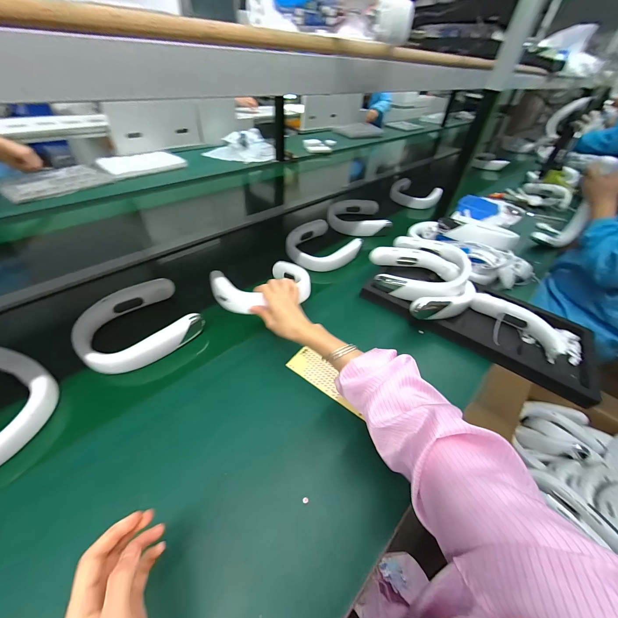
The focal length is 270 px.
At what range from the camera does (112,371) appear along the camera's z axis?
1.511ft

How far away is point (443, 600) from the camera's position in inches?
9.56

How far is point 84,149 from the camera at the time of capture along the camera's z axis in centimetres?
169.1

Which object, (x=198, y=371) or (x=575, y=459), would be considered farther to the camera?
(x=575, y=459)

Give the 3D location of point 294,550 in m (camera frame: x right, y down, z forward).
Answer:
(-0.018, 0.296, 0.334)

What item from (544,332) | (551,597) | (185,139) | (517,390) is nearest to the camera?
(551,597)

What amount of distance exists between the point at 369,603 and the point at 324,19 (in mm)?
799

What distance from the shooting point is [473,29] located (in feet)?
2.216

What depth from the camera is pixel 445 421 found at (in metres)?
0.287

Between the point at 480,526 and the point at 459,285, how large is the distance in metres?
0.505

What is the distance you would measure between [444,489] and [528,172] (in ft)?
5.596

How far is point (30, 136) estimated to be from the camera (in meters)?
1.144

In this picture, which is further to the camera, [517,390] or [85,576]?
[517,390]

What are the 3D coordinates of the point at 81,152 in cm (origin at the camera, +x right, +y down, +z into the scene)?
(-145.8, -100.1, 173.9)

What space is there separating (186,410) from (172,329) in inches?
6.06

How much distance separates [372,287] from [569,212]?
39.81 inches

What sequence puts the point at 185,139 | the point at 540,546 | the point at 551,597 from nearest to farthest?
the point at 551,597, the point at 540,546, the point at 185,139

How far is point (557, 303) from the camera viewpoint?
1.038 meters

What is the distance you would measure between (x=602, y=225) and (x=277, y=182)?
4.529 feet

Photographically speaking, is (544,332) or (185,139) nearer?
(544,332)

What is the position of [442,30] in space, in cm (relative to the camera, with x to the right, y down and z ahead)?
(34.6, -72.1, 70.4)

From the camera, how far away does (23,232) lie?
972 mm

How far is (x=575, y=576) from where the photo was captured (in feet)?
0.534
